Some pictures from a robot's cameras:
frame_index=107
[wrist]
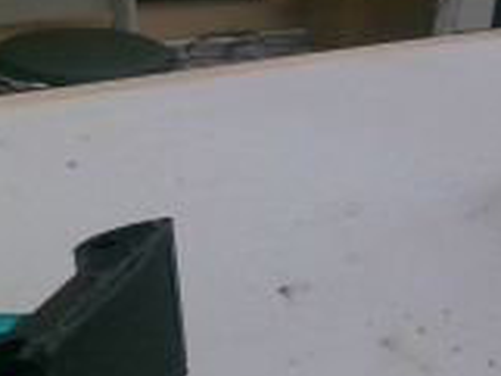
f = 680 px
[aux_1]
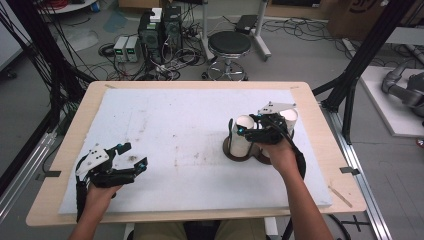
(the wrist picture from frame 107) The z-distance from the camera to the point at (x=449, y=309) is 270mm.
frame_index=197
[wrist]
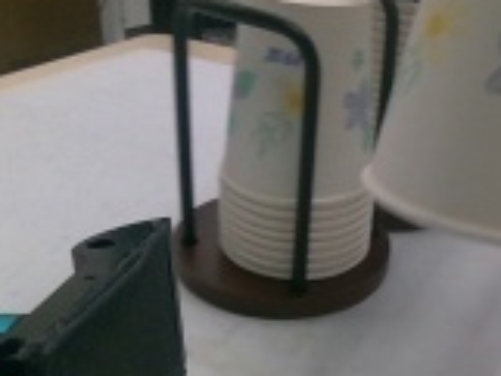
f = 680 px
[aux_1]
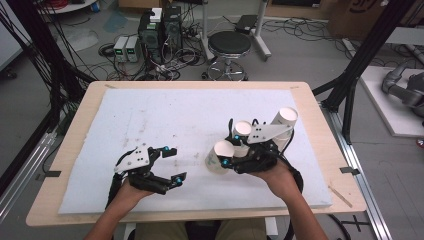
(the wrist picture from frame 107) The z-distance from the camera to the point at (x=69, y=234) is 319mm.
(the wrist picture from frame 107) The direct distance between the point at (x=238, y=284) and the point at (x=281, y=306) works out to 23mm.
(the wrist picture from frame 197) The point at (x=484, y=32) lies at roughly 152mm from the camera.
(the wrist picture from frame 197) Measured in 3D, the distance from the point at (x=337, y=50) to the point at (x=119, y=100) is 317mm.
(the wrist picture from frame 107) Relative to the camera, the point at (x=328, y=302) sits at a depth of 274mm.
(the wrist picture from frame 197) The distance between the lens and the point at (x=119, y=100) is 558mm.
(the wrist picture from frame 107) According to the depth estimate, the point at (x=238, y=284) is 286mm from the camera.
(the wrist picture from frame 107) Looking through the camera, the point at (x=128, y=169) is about 379mm away.
